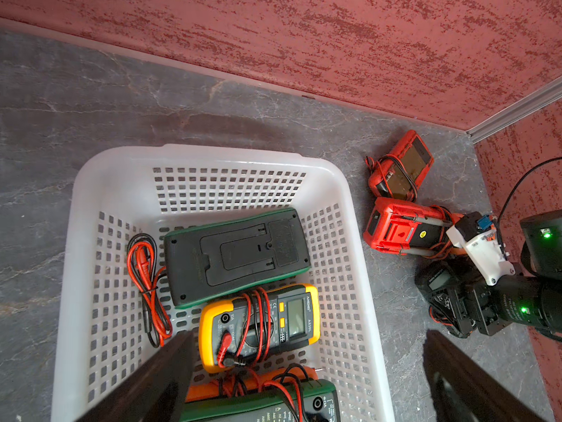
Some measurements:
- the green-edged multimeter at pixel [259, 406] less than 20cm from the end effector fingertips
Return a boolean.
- True
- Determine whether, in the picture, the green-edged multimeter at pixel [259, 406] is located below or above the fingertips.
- Below
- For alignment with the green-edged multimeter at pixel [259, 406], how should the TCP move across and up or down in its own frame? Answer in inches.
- 1.7in to the left; 6.1in down
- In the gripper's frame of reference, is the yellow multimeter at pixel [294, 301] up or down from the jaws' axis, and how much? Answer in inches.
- 5.4in down
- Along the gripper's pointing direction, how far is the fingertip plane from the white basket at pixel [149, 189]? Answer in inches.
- 6.4in
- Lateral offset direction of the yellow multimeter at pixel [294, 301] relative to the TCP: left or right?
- Left
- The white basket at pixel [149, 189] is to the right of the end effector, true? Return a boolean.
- False
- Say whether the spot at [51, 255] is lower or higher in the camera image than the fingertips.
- Higher
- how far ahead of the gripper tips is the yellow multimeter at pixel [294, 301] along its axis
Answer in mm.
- 151mm
